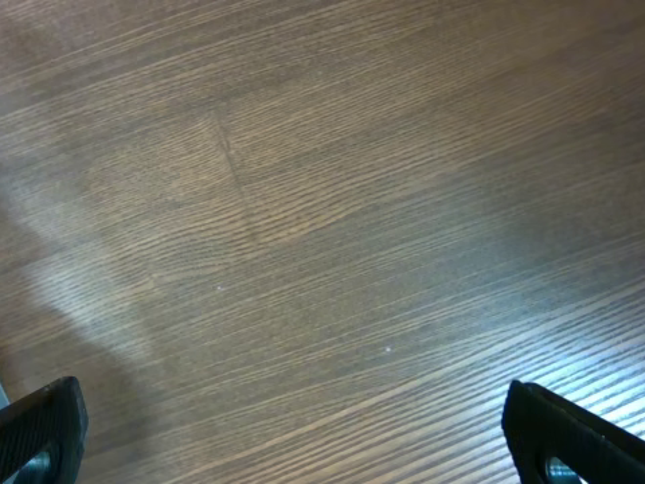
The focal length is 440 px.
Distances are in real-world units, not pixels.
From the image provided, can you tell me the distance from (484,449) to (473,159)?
7.82 inches

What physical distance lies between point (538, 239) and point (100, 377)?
0.31m

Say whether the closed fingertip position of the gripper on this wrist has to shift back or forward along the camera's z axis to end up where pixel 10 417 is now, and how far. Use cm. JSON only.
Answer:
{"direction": "back", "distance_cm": 2.6}

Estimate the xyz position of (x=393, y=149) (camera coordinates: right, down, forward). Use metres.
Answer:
(0.048, -0.063, 0.302)

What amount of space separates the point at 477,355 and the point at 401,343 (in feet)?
0.17

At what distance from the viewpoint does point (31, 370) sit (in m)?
0.28

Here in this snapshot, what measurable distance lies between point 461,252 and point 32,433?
0.896ft

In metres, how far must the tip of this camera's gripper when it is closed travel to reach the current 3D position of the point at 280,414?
0.21

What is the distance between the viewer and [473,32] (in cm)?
31.0

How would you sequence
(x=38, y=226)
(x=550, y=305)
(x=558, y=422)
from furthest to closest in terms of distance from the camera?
(x=550, y=305) > (x=38, y=226) > (x=558, y=422)

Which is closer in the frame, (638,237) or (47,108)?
(47,108)

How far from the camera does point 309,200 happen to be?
0.30 m

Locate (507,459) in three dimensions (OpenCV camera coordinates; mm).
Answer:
(125, 148, 300)

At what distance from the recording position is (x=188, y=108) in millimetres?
293

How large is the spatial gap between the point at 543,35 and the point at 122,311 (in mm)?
350

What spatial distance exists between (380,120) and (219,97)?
0.366 ft

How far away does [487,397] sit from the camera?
0.30 meters

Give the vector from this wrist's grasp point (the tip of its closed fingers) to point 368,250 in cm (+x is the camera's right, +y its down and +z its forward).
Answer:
(3.5, -2.9, 20.4)

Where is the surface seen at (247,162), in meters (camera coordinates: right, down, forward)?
(-0.051, -0.054, 0.295)

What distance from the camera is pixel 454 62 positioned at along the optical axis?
12.12 inches

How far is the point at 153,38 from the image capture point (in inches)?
11.51

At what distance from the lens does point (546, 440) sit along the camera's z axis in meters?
0.08

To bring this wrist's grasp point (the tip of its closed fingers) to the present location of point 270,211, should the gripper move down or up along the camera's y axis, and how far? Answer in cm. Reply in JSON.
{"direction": "up", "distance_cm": 5.5}

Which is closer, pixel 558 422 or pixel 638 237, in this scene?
pixel 558 422

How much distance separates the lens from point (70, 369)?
281mm

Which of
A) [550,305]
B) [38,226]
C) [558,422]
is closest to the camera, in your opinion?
[558,422]
